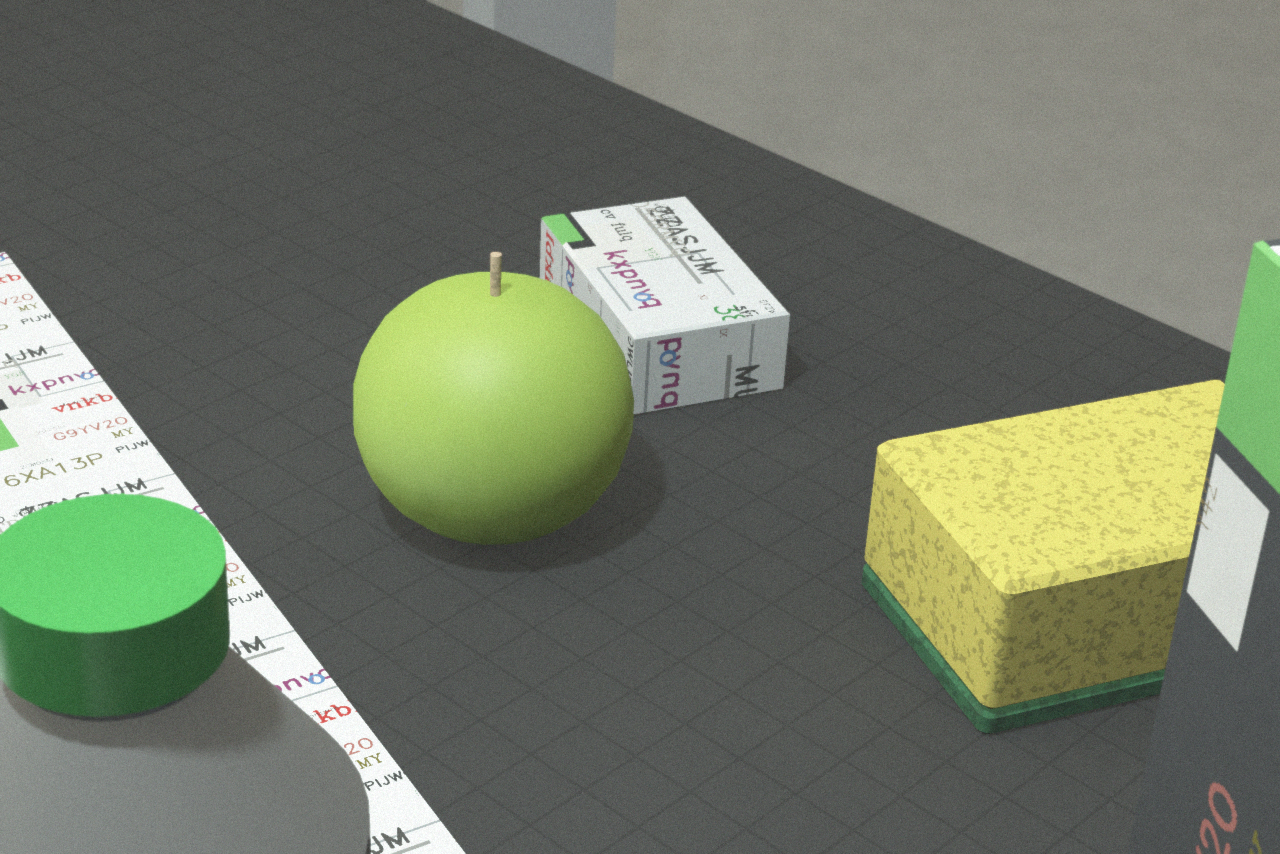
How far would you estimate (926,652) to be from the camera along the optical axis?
1.722 feet

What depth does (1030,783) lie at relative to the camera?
1.626 feet

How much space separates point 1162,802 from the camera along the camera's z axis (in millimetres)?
369

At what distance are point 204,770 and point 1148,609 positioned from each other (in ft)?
0.86

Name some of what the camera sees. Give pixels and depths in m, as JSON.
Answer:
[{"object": "sponge", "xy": [1043, 550], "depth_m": 0.498}]

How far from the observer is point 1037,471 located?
523mm

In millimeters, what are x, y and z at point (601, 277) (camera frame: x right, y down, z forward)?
(-10, -39, 622)

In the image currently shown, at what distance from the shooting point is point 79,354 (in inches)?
24.51

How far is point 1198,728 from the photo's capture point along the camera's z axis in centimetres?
35.5

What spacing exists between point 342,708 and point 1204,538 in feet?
0.72

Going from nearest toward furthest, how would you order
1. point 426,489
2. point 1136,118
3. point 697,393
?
point 426,489, point 697,393, point 1136,118

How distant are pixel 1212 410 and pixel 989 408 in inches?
3.28

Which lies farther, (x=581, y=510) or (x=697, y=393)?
(x=697, y=393)

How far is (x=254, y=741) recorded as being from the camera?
0.31 m

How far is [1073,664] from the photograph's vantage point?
19.91 inches

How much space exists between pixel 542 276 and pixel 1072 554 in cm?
21.0

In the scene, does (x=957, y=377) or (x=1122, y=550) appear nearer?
(x=1122, y=550)

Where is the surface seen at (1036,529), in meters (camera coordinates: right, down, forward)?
(0.084, 0.022, 0.504)
